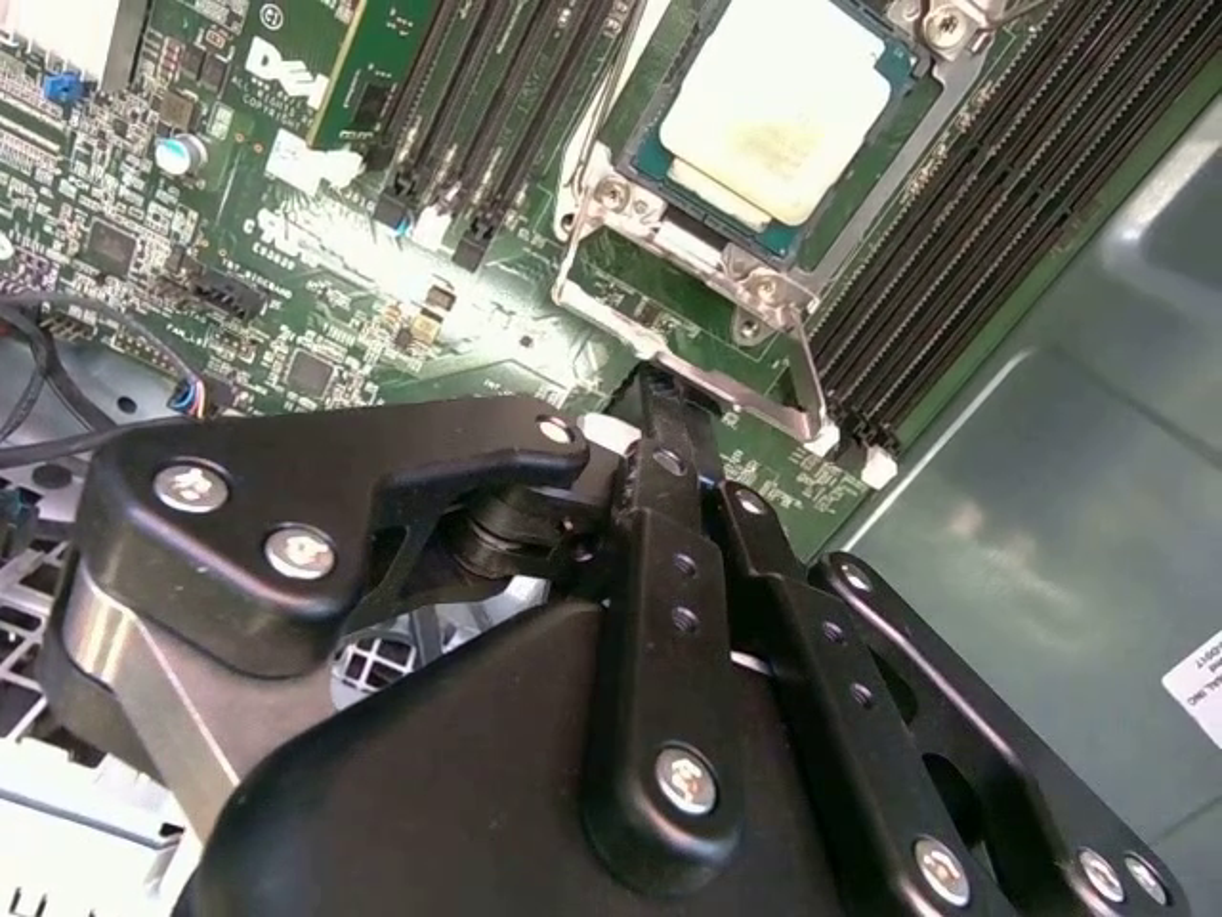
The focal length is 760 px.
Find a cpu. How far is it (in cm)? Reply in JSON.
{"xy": [778, 111], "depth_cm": 17.4}
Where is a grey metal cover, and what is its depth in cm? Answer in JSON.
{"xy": [1093, 459], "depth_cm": 16.7}
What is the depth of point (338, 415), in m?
0.09
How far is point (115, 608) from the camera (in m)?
0.07
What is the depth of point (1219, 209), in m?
0.17
